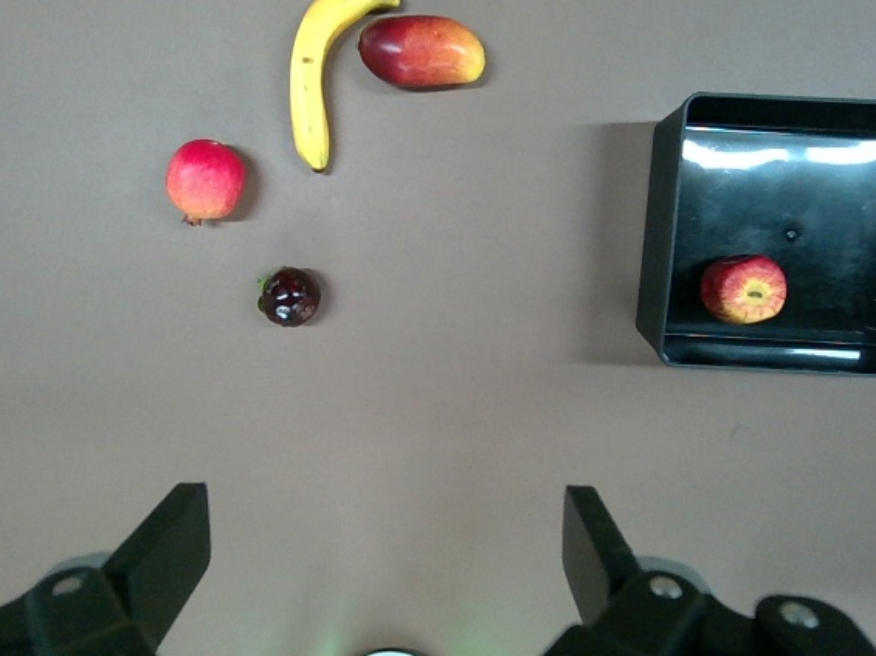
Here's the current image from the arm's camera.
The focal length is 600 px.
Cutting away the image from the top down, is the pinkish-red round fruit at (x=206, y=174) gone before the apple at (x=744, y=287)?

Yes.

If the arms must not cross, with one working from the image's left and the other from its right, which object goes to the right arm, the banana or the apple?

The apple.

If a robot that mixes up left and right were told to grab the one on the left in this view, which of the apple or the pinkish-red round fruit at (x=206, y=174) would it grab?

The apple.

If the picture loses rows of pixels from its top, does the pinkish-red round fruit at (x=206, y=174) outlast the banana?

Yes.

Measuring distance in pixels from the image's bottom edge, which of the banana or the apple is closer?

The apple.

